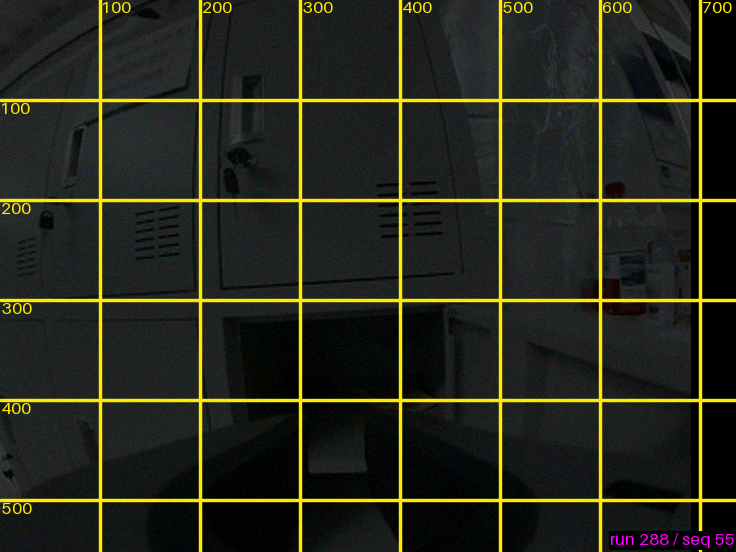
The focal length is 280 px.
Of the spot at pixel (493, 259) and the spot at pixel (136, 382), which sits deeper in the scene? spot at pixel (493, 259)
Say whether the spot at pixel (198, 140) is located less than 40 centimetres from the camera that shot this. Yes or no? yes
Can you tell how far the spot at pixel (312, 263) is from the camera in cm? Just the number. 28.4
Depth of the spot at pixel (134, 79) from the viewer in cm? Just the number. 29.3
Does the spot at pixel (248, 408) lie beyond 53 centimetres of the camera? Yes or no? no
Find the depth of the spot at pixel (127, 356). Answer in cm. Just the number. 28.2
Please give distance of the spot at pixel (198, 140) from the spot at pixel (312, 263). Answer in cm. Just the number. 20.7
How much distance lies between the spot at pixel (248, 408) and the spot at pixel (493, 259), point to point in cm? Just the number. 37.9
